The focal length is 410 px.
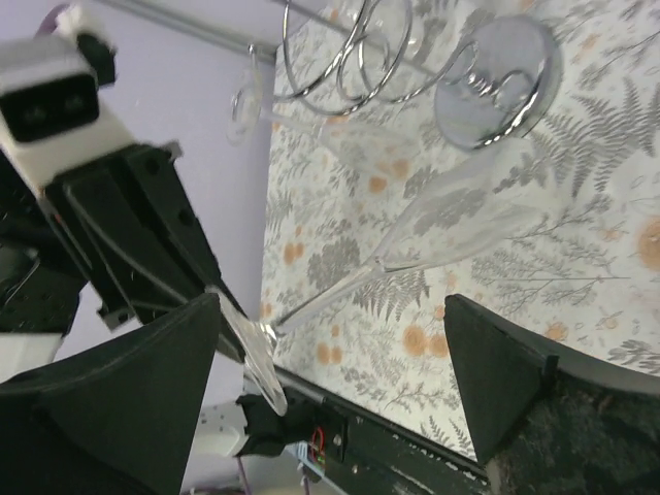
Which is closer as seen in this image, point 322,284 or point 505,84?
point 505,84

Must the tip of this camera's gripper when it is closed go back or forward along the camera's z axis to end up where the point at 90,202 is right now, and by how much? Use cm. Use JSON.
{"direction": "forward", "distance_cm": 5.0}

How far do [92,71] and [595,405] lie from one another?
231 millimetres

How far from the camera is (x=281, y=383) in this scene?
0.800 m

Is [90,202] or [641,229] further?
[641,229]

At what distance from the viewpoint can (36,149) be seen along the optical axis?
202 mm

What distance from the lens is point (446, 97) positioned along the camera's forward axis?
1.586 feet

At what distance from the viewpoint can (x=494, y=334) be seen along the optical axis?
0.339ft

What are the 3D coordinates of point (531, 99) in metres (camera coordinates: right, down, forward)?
(0.198, -0.153, 0.400)

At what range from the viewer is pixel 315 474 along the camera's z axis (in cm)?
68.9

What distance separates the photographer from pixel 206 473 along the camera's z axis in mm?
901

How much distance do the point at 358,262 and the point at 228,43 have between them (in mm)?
634

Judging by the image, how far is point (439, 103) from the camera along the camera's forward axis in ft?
1.612

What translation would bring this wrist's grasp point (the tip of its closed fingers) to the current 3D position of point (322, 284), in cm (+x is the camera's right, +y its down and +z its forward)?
(-1.9, 3.7, 55.9)

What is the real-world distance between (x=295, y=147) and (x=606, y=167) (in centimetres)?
58.4

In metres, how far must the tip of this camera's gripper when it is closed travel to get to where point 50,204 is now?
0.158

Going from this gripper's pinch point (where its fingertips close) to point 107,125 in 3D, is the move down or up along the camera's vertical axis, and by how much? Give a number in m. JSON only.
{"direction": "up", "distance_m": 0.088}

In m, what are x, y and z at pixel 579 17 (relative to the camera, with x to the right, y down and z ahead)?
(0.235, -0.225, 0.382)

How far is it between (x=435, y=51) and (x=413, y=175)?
0.165 meters

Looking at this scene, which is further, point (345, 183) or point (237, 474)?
point (237, 474)

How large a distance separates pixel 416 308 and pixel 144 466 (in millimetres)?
460

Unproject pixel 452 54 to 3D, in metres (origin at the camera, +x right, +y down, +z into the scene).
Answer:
(0.143, -0.240, 0.485)

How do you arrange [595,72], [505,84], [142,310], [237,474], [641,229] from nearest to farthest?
[142,310], [641,229], [595,72], [505,84], [237,474]

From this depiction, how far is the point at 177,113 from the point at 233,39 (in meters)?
0.223

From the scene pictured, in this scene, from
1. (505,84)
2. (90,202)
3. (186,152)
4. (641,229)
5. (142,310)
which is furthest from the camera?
(186,152)

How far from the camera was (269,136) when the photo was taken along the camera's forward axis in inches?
38.88

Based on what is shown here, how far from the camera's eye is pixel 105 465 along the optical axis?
7.6cm
